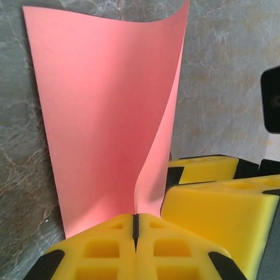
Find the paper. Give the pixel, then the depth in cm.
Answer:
[100, 116], 9.8 cm

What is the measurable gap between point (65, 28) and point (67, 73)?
15 mm

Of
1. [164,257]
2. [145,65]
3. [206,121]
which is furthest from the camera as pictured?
[206,121]

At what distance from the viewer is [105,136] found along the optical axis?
0.102 meters

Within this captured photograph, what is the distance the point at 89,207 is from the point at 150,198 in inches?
1.10

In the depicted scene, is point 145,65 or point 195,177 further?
point 195,177

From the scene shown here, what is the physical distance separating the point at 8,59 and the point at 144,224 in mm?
69

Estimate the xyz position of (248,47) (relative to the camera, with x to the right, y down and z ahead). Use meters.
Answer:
(0.122, -0.105, 0.260)

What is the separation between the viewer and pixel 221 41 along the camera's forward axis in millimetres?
195

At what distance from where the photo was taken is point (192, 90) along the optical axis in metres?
0.169

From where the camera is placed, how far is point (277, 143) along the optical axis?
54.3 centimetres

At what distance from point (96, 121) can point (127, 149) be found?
0.076ft

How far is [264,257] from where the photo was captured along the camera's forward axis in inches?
3.02

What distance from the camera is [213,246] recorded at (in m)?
0.066

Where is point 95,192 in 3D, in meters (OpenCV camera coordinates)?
(-0.020, 0.024, 0.103)

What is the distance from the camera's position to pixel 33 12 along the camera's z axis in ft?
0.230

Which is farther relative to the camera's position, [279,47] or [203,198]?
[279,47]

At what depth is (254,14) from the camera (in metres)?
0.254
